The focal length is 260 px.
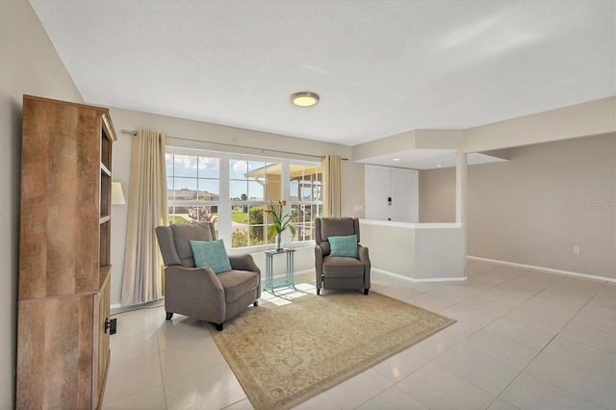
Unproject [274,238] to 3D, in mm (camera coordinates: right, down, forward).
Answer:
(-569, 569, 4508)

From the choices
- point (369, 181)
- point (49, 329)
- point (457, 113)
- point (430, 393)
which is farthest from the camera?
point (369, 181)

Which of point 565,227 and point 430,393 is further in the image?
point 565,227

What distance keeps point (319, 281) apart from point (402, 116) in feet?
8.26

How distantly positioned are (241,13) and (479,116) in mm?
3385

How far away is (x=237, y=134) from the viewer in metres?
4.01

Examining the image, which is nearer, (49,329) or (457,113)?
(49,329)

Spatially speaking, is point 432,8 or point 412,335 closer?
point 432,8

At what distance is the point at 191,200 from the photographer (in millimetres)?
3734

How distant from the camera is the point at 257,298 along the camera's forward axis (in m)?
3.14

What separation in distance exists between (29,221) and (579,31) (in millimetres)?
3516

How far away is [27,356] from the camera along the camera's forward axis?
1300mm

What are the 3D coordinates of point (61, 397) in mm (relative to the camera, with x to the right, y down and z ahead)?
(-1270, 993, 1354)

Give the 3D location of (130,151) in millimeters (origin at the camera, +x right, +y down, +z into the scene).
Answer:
(-2189, -659, 3244)

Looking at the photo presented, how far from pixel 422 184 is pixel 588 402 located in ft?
18.4

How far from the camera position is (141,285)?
323 centimetres

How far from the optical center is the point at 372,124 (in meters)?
3.93

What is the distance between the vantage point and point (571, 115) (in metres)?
3.15

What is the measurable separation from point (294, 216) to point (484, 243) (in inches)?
166

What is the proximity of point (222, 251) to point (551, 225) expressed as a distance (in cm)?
567

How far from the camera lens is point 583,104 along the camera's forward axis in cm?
306

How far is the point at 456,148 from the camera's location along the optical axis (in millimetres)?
4227

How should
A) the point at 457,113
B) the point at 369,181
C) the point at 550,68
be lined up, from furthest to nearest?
the point at 369,181 > the point at 457,113 > the point at 550,68
